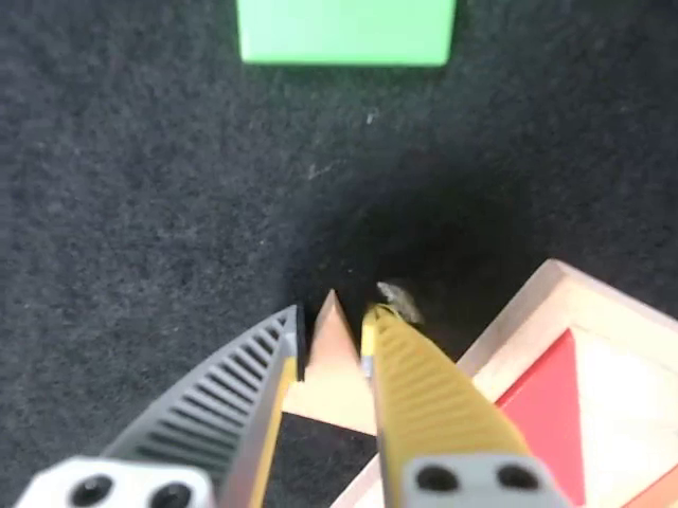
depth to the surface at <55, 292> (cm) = 11
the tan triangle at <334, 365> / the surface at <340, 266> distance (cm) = 3
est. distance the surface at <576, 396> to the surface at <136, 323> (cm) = 11
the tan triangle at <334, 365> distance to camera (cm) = 12
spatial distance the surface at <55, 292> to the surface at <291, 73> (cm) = 7
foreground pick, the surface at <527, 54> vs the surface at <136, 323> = surface at <527, 54>
